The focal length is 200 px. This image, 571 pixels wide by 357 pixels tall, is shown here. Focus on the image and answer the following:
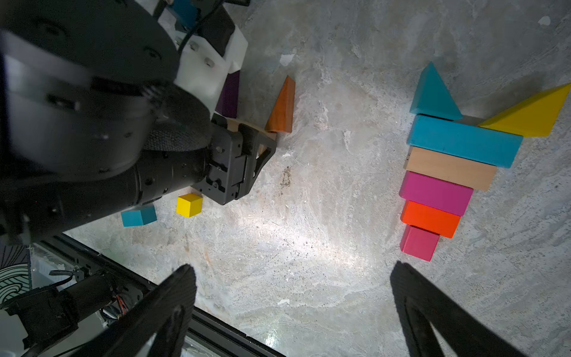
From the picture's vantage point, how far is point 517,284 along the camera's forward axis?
21.0 cm

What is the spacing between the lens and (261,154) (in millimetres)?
246

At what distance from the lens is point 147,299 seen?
2.79 inches

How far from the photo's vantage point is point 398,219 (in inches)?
9.26

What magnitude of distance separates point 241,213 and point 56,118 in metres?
0.228

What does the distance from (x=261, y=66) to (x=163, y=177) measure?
0.181 meters

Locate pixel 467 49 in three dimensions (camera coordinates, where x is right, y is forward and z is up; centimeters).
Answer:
(17.8, 20.2, 11.9)

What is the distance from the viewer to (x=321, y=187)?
0.256 m

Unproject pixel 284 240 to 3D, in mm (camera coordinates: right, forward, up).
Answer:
(-7, 277, -82)

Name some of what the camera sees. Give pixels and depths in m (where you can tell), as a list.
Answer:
- teal wedge (432, 92): 0.196 m
- yellow wedge (531, 114)

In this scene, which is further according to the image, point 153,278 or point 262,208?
point 153,278

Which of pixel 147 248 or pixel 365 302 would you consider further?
pixel 147 248

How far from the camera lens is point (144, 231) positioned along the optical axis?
0.351 metres

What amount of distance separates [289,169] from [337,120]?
83 millimetres

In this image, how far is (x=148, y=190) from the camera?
0.154 metres

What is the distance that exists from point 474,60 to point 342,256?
0.793ft

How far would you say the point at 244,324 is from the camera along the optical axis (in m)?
0.309

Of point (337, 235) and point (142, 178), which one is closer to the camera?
point (142, 178)
